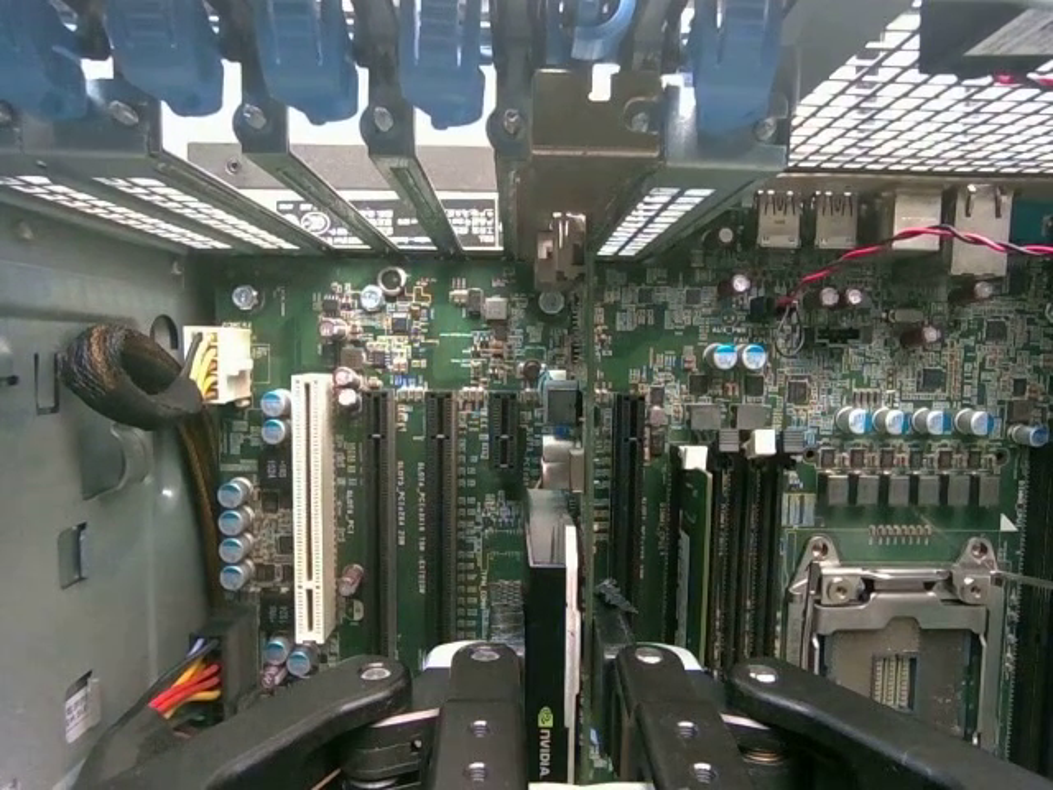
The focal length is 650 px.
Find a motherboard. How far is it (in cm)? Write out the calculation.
Pixel: (787, 469)
Edge pixels: (220, 521), (1028, 470)
Size in pixels = √((1028 − 220)² + (521 − 470)²) = 810 px
Physical size ≈ 27.3 cm
Depth = focal length × physical size / size in pixels = 650 × 27.3 / 810 = 21.9 cm
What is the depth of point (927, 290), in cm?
21.5
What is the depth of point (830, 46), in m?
0.096
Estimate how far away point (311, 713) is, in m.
0.087
